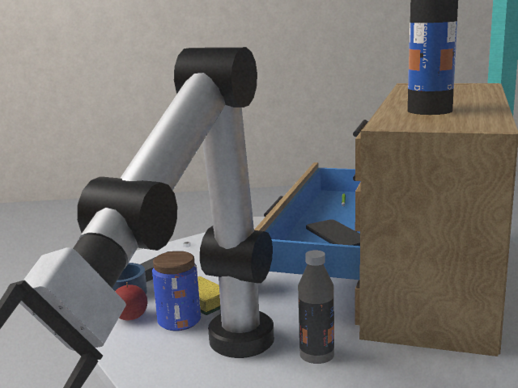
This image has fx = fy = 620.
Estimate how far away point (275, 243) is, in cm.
107.1
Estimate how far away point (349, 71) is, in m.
4.07
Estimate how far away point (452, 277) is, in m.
0.97
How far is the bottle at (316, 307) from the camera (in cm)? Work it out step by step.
Physical size ≈ 18.3 cm
Edge pixels: (316, 250), (316, 363)
Size in pixels = 363 - 250 = 113 px
Distance from the camera = focal length · physical size / size in pixels = 620 · 18.3 / 113 = 100.4 cm
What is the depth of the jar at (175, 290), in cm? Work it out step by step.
Physical size ≈ 13.9 cm
Edge pixels: (173, 251), (179, 330)
Size in pixels = √((179 - 173)² + (330 - 251)²) = 79 px
Distance from the camera = focal length · physical size / size in pixels = 620 · 13.9 / 79 = 109.1 cm
